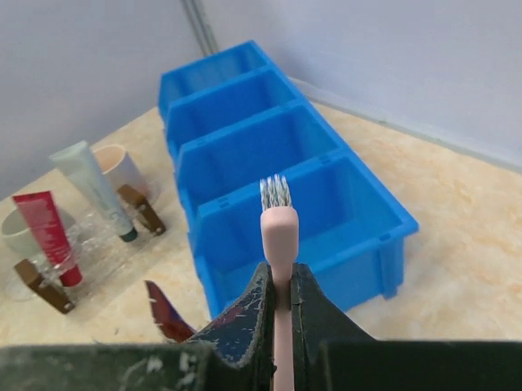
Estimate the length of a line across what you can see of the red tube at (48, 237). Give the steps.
True span ~ 3.8 cm
Endpoints: (38, 243), (64, 229)
Span in pixels = sqrt((64 - 38)**2 + (243 - 229)**2) = 30 px
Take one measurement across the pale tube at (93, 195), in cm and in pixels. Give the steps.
True span ~ 14.1 cm
Endpoints: (66, 148), (117, 234)
Span in pixels = sqrt((117 - 66)**2 + (234 - 148)**2) = 100 px
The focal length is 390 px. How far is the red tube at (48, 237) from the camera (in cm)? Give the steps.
Distance = focal length * true span / span in pixels = 390 * 3.8 / 30 = 49.4 cm
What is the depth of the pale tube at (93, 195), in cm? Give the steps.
Distance = focal length * true span / span in pixels = 390 * 14.1 / 100 = 55.0 cm
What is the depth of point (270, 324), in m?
0.087
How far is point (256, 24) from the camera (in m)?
0.850
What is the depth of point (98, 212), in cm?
56.3
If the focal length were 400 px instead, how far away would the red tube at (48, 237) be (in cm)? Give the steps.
Distance = focal length * true span / span in pixels = 400 * 3.8 / 30 = 50.7 cm
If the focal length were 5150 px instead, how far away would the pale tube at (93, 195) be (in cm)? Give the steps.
Distance = focal length * true span / span in pixels = 5150 * 14.1 / 100 = 726.1 cm
